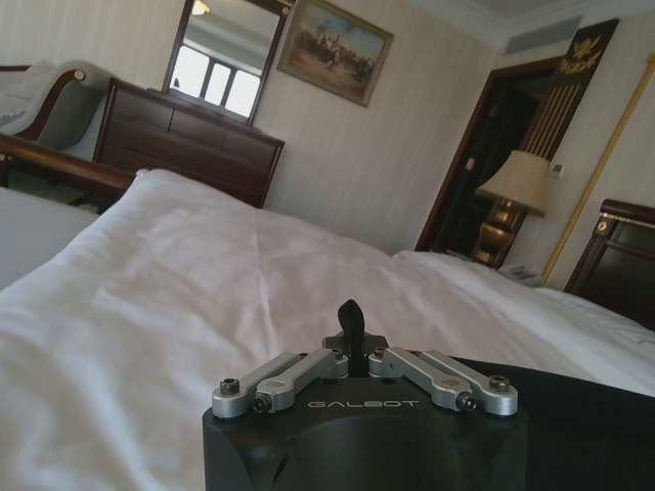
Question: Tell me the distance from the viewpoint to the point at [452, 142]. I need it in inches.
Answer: Roughly 145.3 inches.

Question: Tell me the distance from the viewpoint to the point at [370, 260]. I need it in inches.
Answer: Roughly 49.6 inches.

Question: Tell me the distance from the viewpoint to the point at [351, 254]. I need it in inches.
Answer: Roughly 48.4 inches.

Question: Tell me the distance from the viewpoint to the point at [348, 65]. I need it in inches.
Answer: Roughly 129.0 inches.

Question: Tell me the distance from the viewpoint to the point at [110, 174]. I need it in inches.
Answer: Roughly 51.5 inches.

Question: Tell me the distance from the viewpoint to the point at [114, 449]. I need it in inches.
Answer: Roughly 11.1 inches.

